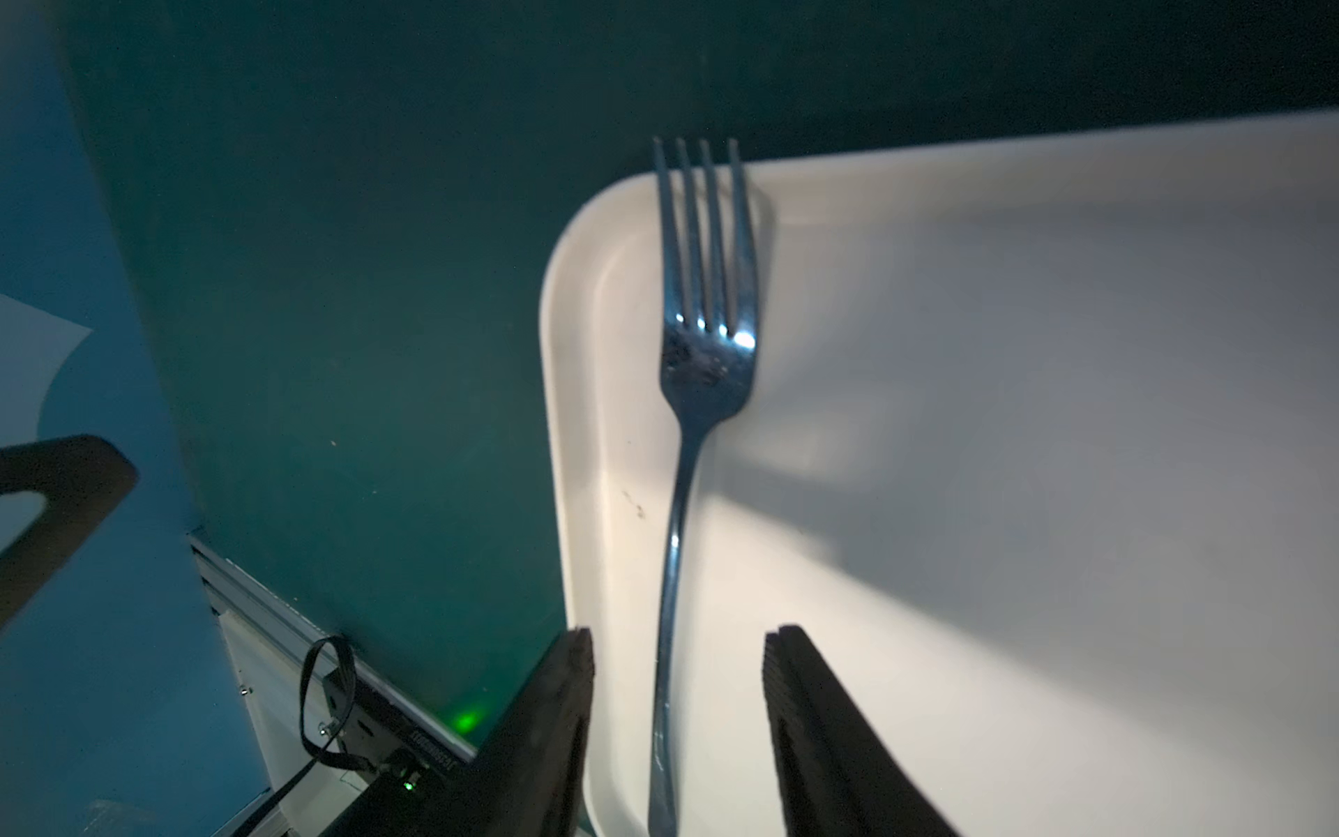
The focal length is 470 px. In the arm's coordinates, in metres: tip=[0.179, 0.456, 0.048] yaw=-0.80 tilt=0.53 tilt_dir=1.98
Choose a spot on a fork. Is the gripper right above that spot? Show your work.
Fork: pixel (708, 347)
Going straight down, the gripper lands at: (748, 585)
Offset right in the picture ~ -0.011 m
Offset up in the picture ~ 0.059 m
Picture right, in the arm's axes = (cos(yaw), sin(yaw)) = (cos(-0.80), sin(-0.80)) = (0.697, -0.717)
Picture up, in the arm's axes = (-sin(yaw), cos(yaw)) = (0.717, 0.697)
Move = offset right * picture right + offset up * picture up = -0.011 * (0.697, -0.717) + 0.059 * (0.717, 0.697) = (0.035, 0.049) m
Goal = tip + move = (0.179, 0.456) + (0.035, 0.049) = (0.214, 0.505) m
Length of the move = sqrt(0.035**2 + 0.049**2) = 0.060 m
Lined up (within 0.02 m)? 0.060 >= 0.02, so no
